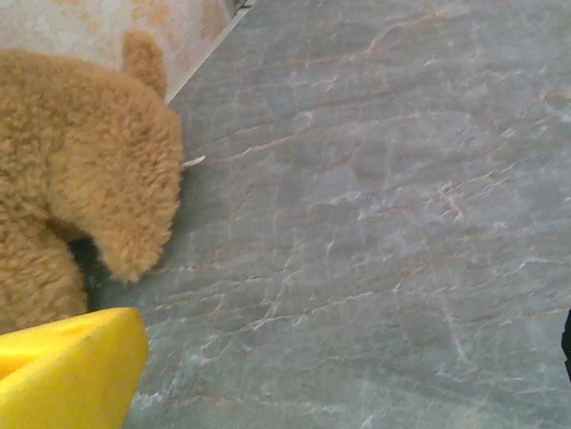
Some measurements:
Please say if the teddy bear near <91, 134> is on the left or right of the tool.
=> Left.
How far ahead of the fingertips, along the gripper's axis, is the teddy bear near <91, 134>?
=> 12.0 centimetres.
